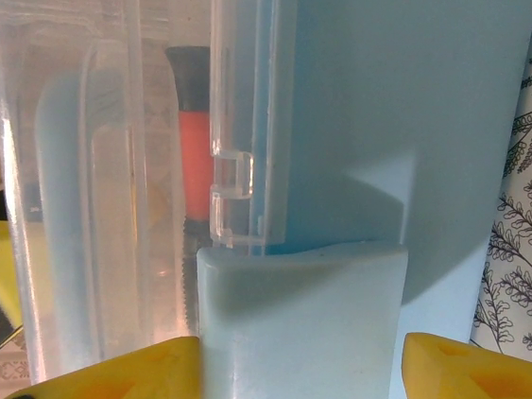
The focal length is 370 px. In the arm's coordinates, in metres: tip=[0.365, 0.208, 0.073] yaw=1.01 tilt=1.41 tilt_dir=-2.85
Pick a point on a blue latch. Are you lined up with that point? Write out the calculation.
Blue latch: pixel (300, 307)
Spot straight below the gripper: (372, 349)
Offset right in the picture ≈ 0.016 m (measured in the arm's xy plane; from this camera angle, the point appears left of the landing spot)
Offset up in the picture ≈ 0.010 m
Picture right, in the arm's axes = (cos(yaw), sin(yaw)) = (cos(1.01), sin(1.01)) = (0.532, 0.847)
Picture up, in the arm's axes = (-sin(yaw), cos(yaw)) = (-0.847, 0.532)
Move = offset right × picture right + offset up × picture up = 0.016 × (0.532, 0.847) + 0.010 × (-0.847, 0.532) = (0.000, 0.019) m
Goal = tip + move = (0.365, 0.208) + (0.000, 0.019) = (0.365, 0.227) m
Length of the move = √(0.000² + 0.019²) = 0.019 m
Lined up (within 0.02 m)? 0.019 < 0.02, so yes
